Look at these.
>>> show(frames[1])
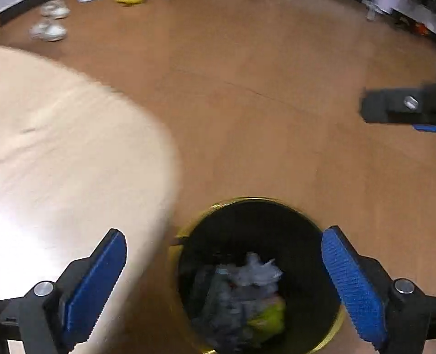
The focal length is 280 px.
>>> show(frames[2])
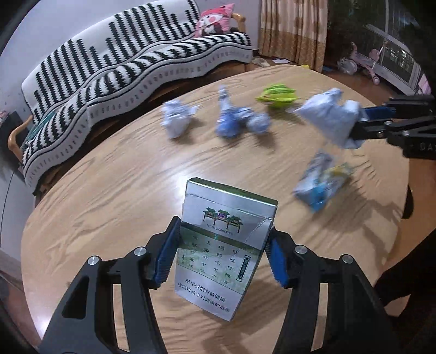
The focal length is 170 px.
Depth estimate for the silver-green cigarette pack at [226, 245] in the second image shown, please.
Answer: 94 mm.
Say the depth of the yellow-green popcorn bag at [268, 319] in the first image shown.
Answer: 464 mm.
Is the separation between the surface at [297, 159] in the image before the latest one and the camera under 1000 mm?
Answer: Yes.
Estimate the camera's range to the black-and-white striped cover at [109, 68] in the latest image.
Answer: 794 mm.
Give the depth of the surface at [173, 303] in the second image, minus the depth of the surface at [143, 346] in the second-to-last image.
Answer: -339 mm.
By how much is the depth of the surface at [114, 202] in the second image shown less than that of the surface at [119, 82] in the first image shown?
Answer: 712 mm.
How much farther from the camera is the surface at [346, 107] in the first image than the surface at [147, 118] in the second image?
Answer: 675 mm.
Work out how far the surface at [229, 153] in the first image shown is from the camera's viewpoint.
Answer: 803 mm.
